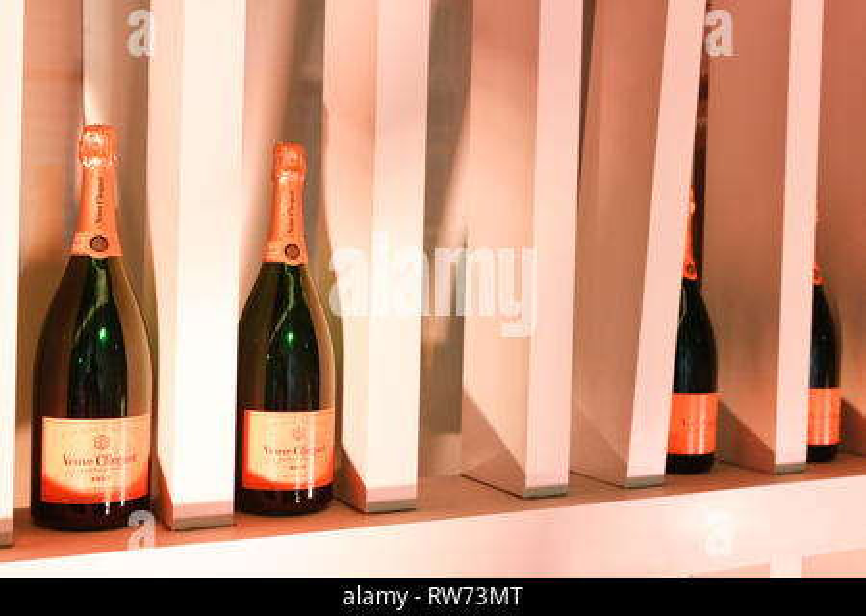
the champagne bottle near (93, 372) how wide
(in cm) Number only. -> 10.7
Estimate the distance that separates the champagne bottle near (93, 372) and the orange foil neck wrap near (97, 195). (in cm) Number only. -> 16.4
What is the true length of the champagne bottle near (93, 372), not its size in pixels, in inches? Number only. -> 14.6
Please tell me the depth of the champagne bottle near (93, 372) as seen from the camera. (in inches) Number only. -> 52.9
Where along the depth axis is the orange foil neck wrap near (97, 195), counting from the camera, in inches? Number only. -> 52.1
